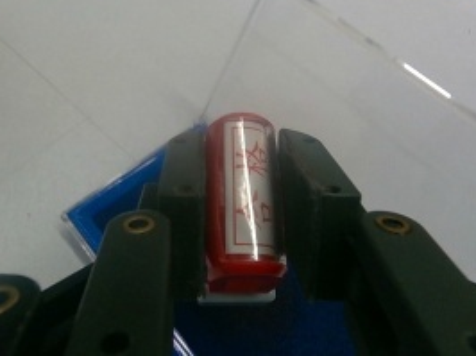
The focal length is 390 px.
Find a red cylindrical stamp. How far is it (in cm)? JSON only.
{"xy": [246, 263], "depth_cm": 8.5}
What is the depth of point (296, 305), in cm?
16.5
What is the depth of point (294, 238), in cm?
8.5
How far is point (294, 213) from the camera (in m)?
0.085
